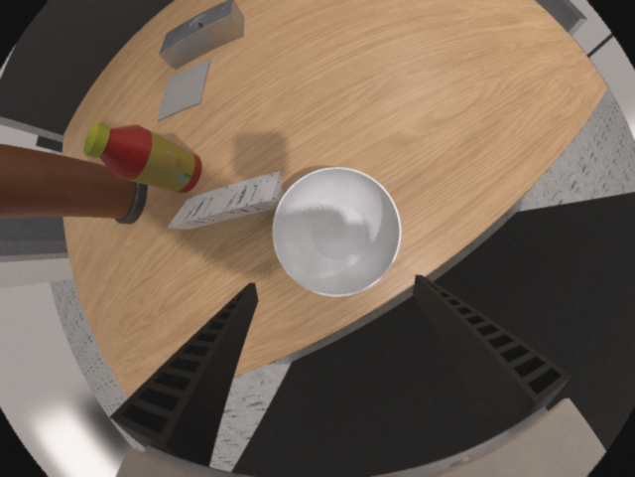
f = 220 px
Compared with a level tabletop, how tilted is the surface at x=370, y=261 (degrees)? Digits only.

48

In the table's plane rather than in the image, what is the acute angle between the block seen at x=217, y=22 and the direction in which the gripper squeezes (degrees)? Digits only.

7

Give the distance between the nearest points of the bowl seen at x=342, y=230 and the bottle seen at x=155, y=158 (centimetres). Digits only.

12.9

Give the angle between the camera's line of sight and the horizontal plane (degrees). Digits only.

81

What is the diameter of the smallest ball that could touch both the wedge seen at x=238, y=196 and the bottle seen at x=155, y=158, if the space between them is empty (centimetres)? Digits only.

0.9

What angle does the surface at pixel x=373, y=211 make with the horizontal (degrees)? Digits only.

45

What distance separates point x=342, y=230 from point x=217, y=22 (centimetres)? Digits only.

35.1

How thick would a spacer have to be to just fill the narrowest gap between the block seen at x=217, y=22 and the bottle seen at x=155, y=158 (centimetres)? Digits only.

19.4

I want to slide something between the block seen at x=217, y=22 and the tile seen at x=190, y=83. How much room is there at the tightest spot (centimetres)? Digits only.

1.9

